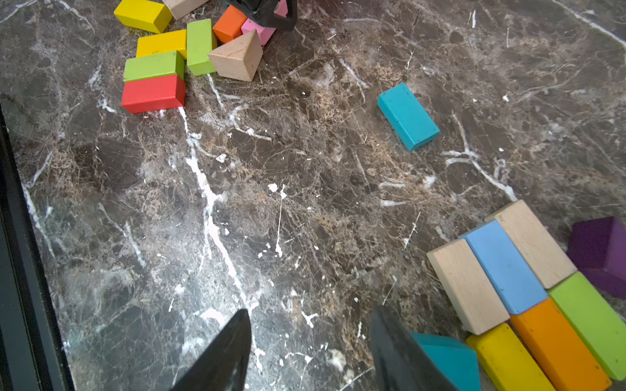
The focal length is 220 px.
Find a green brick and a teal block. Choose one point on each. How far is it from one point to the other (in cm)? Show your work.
Green brick: at (164, 64), depth ≈ 24.4 cm
Teal block: at (411, 123), depth ≈ 20.8 cm
Offset across the image ≈ 26.9 cm
Depth offset = 24.4 - 20.8 = 3.6 cm
Straight-line distance = sqrt(offset across the image^2 + depth offset^2) = sqrt(26.9^2 + 3.6^2) = 27.1 cm
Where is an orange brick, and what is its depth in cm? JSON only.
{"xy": [564, 357], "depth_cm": 15.3}
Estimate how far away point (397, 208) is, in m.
0.20
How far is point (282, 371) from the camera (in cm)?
17.2
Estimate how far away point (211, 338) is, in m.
0.18
